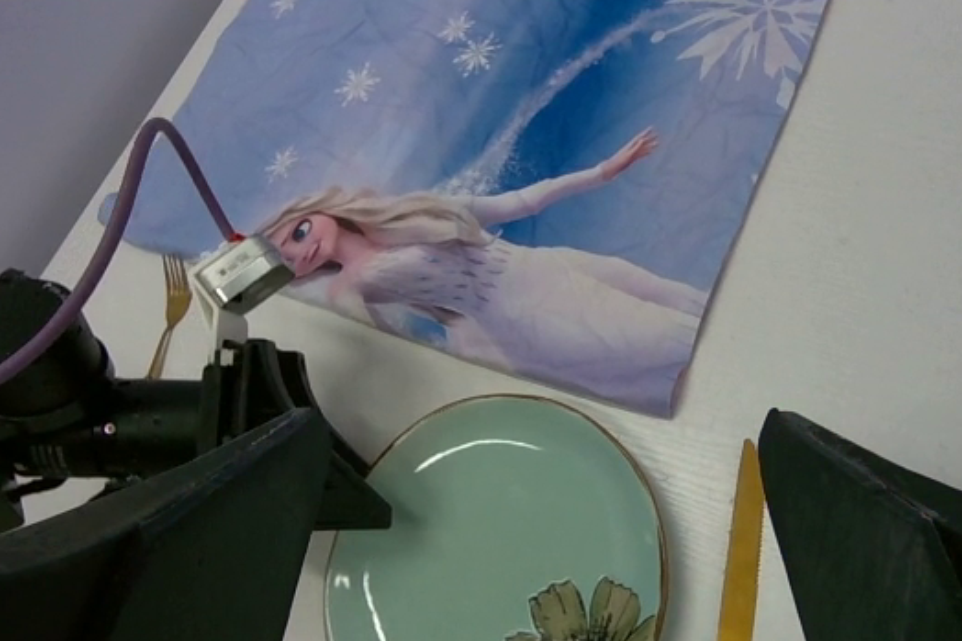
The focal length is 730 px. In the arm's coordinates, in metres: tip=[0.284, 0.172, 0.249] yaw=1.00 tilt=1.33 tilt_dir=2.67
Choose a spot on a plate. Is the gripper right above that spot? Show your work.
Plate: at (491, 584)
Going straight down, the gripper lands at: (728, 572)
Error right in the picture ~ -0.129 m
Error up in the picture ~ -0.001 m
Picture right, in the arm's axes = (cos(yaw), sin(yaw)) = (cos(1.00), sin(1.00)) = (0.540, 0.841)
Picture up, in the arm's axes = (-sin(yaw), cos(yaw)) = (-0.841, 0.540)
Move = error right * picture right + error up * picture up = -0.129 * (0.540, 0.841) + (-0.001) * (-0.841, 0.540) = (-0.069, -0.109) m
New position = tip + move = (0.284, 0.172) + (-0.069, -0.109) = (0.215, 0.063) m
Length of the move = sqrt((-0.069)**2 + (-0.109)**2) = 0.129 m
Lined up (within 0.02 m)? 0.129 >= 0.02, so no
